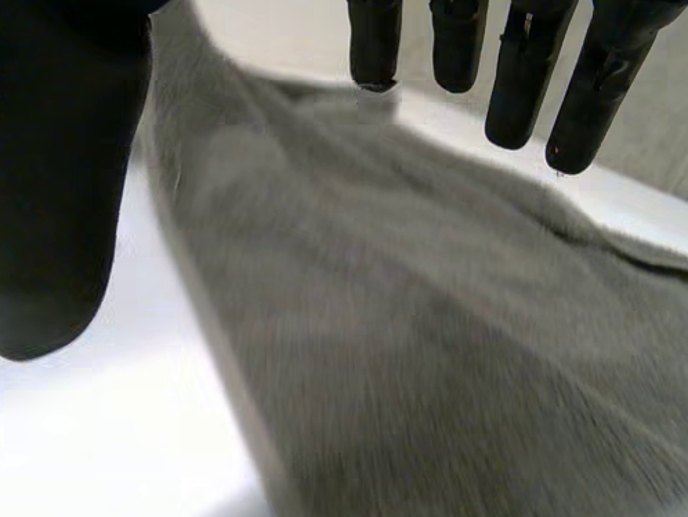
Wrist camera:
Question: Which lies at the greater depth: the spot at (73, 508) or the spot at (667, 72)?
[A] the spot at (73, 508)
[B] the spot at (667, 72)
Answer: B

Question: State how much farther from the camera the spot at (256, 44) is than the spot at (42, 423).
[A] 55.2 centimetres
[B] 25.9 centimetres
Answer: A

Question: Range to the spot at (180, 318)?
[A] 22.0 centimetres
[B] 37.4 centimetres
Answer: B

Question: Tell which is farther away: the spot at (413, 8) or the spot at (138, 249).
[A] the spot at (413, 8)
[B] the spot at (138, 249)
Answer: A

